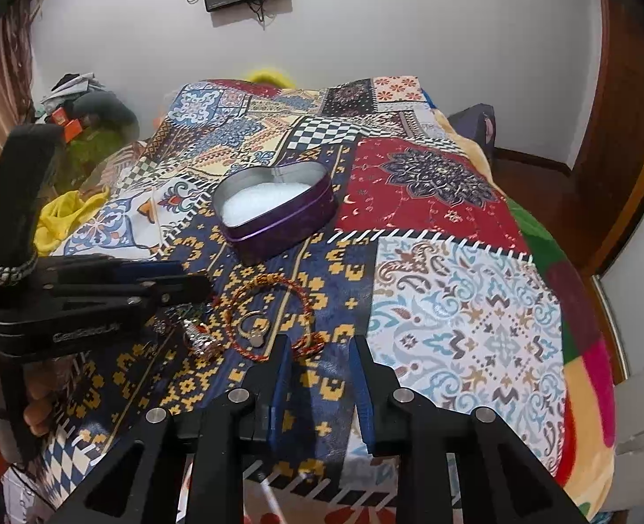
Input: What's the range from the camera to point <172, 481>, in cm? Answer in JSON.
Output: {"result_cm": 4}
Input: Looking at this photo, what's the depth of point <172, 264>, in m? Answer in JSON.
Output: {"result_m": 0.19}
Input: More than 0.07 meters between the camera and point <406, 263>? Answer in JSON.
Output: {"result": true}
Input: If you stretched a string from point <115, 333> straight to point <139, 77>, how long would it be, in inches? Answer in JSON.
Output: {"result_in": 72}
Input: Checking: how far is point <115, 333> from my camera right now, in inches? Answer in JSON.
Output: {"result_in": 4}
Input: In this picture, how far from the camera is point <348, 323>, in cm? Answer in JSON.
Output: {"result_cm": 14}
